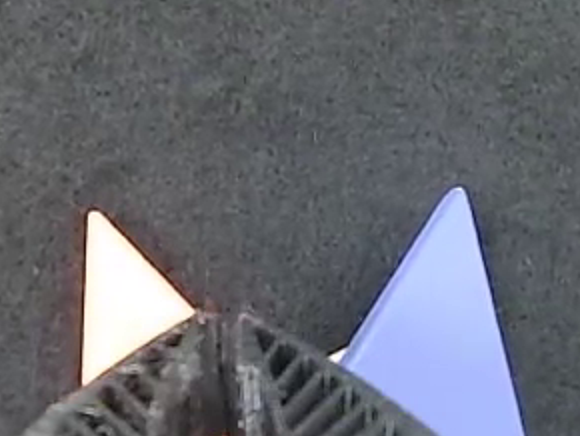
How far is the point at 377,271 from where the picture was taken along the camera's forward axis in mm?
177

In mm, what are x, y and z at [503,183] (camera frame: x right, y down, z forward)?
(44, -7, 187)

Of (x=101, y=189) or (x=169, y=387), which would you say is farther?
(x=101, y=189)

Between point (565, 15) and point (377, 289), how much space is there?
7.7 centimetres

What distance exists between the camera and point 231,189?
0.575ft

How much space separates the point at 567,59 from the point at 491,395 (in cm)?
8.1

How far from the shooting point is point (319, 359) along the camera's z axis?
12.2 cm

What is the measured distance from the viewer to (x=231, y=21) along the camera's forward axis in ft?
0.607

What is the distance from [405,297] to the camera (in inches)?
6.27

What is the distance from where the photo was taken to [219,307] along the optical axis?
0.554 feet

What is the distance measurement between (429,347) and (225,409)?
45mm

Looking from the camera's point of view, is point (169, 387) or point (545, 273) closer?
point (169, 387)

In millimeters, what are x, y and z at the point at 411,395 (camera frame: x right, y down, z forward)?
(21, 30, 155)

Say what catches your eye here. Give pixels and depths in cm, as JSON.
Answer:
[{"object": "orange triangle", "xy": [127, 301], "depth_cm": 16.0}, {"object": "violet-blue triangle", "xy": [443, 337], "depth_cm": 15.9}]

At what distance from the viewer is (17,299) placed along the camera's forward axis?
0.533 feet

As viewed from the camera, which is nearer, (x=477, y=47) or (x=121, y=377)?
(x=121, y=377)

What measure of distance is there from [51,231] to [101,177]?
14mm

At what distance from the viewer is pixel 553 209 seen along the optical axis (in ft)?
0.615
